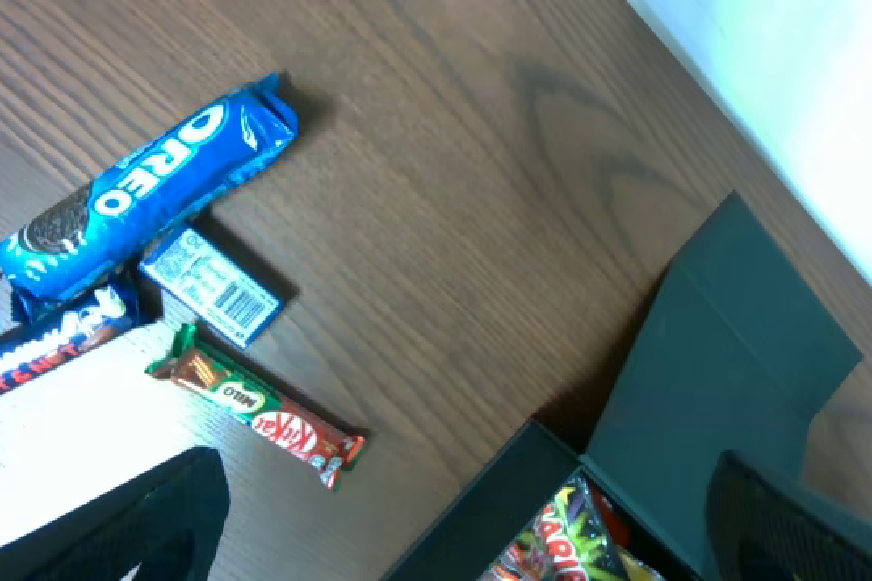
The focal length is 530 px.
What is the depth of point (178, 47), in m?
0.319
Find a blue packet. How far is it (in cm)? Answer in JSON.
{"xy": [173, 176], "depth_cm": 28.7}
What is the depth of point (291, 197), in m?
0.341
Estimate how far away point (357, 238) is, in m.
0.353
